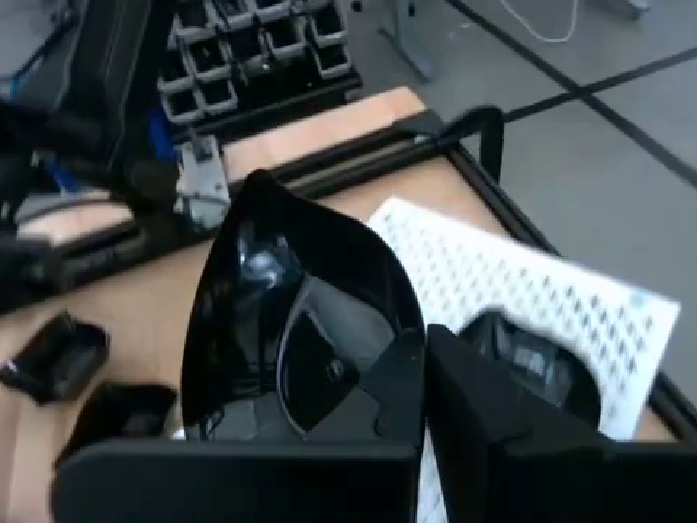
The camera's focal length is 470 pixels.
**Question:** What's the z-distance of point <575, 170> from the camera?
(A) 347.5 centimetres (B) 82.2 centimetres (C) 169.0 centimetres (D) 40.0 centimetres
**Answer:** (C) 169.0 centimetres

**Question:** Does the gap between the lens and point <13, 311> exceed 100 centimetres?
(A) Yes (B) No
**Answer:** (B) No

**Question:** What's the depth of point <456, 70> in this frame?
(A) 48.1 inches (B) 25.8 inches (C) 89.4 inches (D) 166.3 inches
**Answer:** (C) 89.4 inches

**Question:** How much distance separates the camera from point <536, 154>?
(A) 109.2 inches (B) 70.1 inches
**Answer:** (B) 70.1 inches

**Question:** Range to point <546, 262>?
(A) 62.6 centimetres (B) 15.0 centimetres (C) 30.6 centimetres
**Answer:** (C) 30.6 centimetres

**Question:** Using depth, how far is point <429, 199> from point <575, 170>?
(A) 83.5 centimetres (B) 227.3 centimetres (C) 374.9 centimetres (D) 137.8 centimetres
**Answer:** (D) 137.8 centimetres

